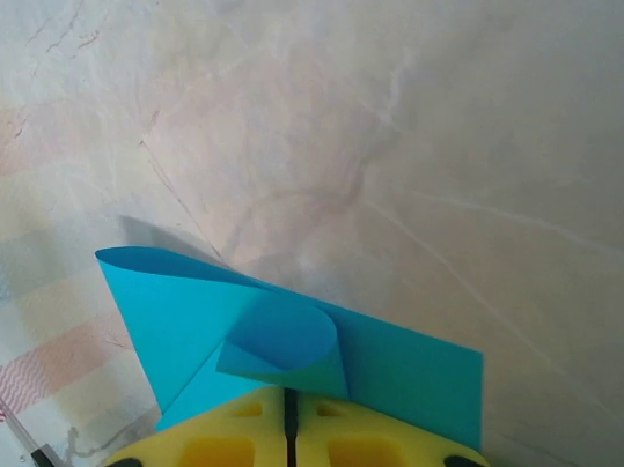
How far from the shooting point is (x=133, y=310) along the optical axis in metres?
0.114

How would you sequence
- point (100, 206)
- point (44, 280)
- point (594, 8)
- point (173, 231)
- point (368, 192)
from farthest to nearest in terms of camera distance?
point (44, 280)
point (100, 206)
point (173, 231)
point (368, 192)
point (594, 8)

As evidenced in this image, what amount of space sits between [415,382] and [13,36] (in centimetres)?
13.2

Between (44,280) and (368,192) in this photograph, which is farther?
(44,280)

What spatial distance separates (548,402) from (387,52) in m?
0.046

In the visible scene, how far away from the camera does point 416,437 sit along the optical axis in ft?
0.225

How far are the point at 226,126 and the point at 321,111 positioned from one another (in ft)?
0.068

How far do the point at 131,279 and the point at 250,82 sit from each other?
0.061 meters

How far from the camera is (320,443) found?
0.067 meters

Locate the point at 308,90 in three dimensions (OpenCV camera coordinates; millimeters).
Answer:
(-1, -19, 62)

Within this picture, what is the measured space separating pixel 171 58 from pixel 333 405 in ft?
0.219

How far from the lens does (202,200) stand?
8.9 centimetres

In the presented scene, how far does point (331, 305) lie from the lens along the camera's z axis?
0.243 ft

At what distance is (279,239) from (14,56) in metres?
0.104

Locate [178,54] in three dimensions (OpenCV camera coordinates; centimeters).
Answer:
(-2.3, -3.1, 7.6)

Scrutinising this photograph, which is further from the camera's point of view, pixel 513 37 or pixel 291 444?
pixel 291 444

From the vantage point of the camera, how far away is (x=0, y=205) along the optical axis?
19.7 centimetres

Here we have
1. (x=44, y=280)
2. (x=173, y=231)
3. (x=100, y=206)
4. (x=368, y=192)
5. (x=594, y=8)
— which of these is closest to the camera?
(x=594, y=8)

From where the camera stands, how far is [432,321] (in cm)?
6.3

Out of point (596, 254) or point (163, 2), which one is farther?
point (163, 2)

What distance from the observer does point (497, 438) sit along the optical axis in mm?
64

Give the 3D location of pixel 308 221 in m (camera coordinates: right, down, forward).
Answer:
(-0.001, -0.002, 0.071)

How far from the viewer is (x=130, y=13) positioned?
8.1 cm
